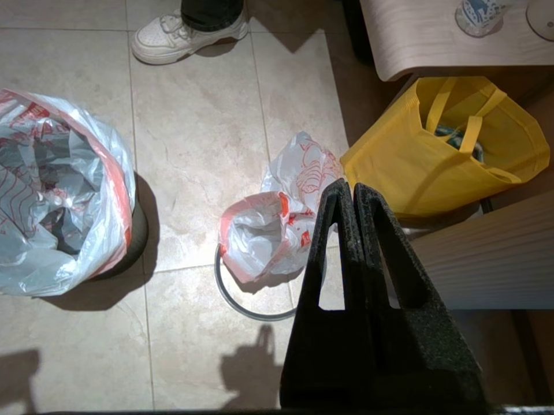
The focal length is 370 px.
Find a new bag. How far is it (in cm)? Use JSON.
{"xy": [29, 190], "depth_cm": 64.2}
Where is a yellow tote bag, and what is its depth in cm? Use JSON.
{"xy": [445, 150], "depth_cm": 62.5}
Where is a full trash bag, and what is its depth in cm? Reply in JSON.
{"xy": [265, 231], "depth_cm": 76.7}
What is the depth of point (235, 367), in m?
0.792
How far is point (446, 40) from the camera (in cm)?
62.4
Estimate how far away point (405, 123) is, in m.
0.657
